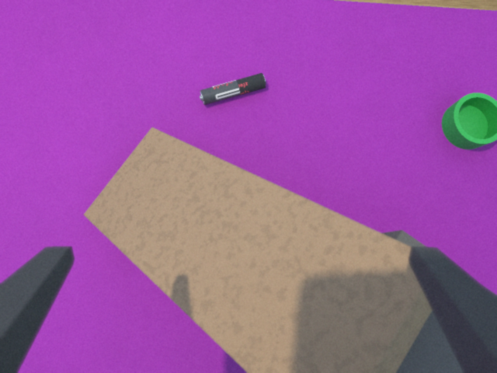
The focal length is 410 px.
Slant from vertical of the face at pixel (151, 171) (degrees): 50
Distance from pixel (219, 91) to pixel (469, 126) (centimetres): 17.5
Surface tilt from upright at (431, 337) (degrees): 90
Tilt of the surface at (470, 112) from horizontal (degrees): 0
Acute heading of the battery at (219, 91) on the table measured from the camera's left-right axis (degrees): 18
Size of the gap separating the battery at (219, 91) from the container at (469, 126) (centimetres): 12.5
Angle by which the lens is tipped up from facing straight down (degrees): 10
